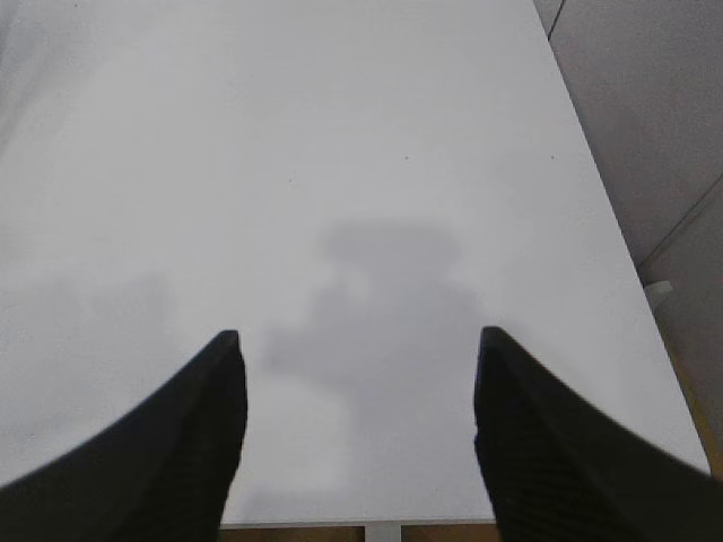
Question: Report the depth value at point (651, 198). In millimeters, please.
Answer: 632 millimeters.

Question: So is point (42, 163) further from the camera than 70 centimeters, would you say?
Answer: Nope.

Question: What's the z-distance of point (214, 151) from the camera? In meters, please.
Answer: 0.460 meters.

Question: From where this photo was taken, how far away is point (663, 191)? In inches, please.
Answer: 24.0 inches.

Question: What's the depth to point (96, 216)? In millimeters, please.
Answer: 412 millimeters.

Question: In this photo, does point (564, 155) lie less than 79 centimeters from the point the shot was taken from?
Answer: Yep.

